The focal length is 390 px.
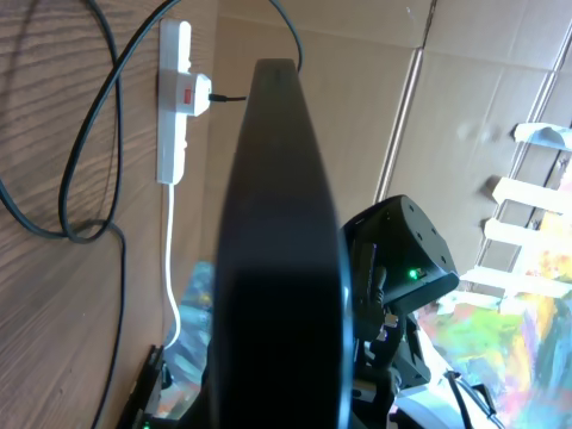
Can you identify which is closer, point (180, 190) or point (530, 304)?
point (180, 190)

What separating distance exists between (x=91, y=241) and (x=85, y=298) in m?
0.067

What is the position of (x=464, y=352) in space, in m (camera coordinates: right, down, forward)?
(0.546, 0.423, 1.193)

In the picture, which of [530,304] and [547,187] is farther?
[530,304]

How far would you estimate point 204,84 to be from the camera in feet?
1.563

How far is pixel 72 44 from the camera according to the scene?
0.862 ft

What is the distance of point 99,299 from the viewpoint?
37.8 centimetres

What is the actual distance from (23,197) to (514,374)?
1.430 m

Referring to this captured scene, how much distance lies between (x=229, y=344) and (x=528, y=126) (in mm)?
1054

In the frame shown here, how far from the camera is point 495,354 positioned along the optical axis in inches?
47.12

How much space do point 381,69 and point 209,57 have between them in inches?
14.68

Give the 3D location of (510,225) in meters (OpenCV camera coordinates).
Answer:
(0.583, 0.029, 1.013)

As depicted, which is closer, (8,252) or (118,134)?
(8,252)

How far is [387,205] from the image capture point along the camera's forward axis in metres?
0.252

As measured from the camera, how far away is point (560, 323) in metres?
1.150

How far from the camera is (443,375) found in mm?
345

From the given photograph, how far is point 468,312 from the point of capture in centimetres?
113.0

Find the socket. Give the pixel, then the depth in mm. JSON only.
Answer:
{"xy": [173, 107], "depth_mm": 477}
